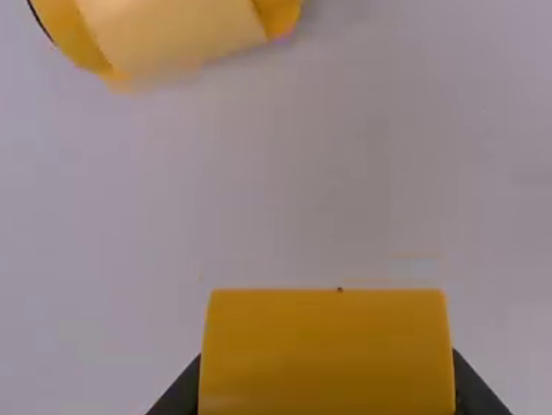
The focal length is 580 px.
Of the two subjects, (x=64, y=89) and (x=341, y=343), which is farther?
(x=64, y=89)

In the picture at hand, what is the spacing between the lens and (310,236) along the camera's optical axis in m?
0.173

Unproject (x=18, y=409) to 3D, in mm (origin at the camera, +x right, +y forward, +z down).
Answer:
(-83, 199, 65)

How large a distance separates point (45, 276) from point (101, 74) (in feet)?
0.237

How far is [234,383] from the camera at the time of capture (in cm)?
7.9

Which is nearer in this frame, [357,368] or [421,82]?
[357,368]

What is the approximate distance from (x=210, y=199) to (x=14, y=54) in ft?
0.212

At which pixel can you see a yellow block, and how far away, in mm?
(327, 387), 77 mm

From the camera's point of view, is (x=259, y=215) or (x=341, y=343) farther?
(x=259, y=215)

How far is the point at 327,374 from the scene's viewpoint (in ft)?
0.265

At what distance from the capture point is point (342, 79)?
155mm

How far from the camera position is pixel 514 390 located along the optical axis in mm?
191

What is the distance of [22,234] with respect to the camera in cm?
17.6

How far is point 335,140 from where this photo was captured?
0.161 metres

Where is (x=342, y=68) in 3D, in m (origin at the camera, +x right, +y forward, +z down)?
(0.018, 0.154, -0.037)

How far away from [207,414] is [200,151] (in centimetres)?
9.7

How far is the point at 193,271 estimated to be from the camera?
178 millimetres
